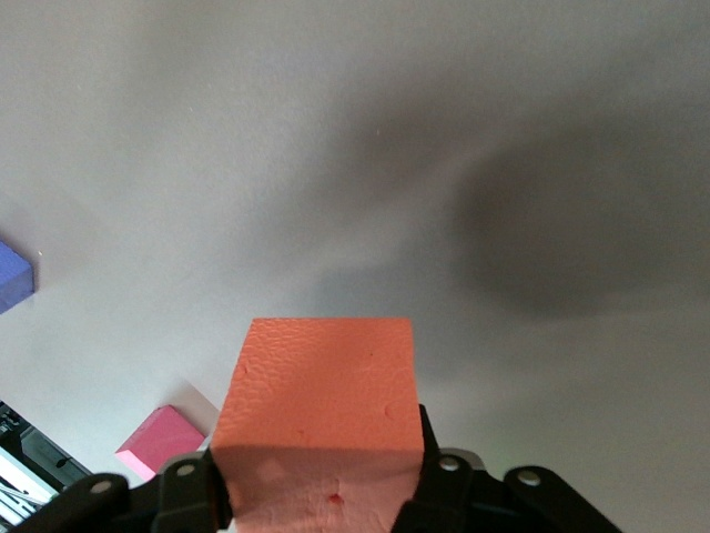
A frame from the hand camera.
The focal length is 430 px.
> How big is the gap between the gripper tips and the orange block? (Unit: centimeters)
5.6
